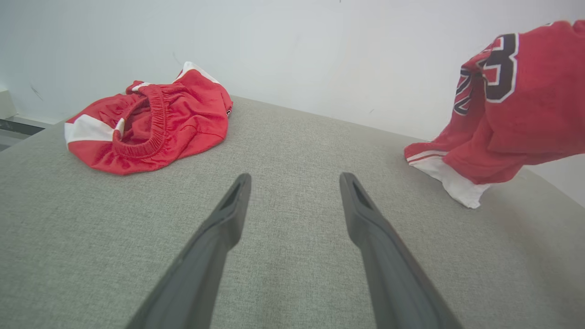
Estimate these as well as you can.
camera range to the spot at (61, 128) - 0.28 m.
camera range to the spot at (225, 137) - 0.30 m.
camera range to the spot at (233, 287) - 0.18 m.
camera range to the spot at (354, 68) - 0.62 m.
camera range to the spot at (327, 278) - 0.20 m.
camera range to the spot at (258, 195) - 0.25 m.
